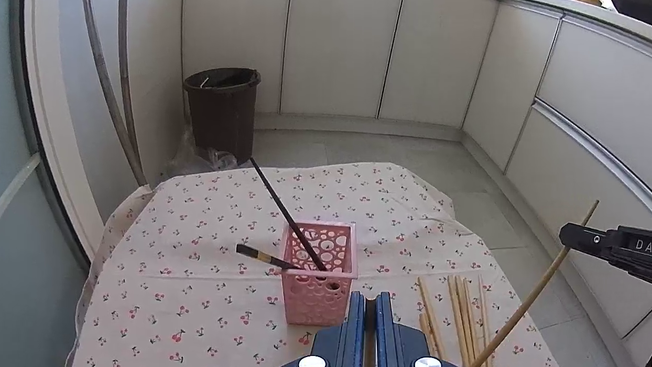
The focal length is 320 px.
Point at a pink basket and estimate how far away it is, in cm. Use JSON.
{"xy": [315, 296], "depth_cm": 32.0}
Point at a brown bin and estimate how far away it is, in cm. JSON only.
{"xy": [221, 95], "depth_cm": 82.4}
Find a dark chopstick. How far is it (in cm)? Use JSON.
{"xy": [294, 227], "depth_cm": 33.6}
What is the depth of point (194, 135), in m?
0.927
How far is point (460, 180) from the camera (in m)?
1.213
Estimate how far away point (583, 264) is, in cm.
77.4
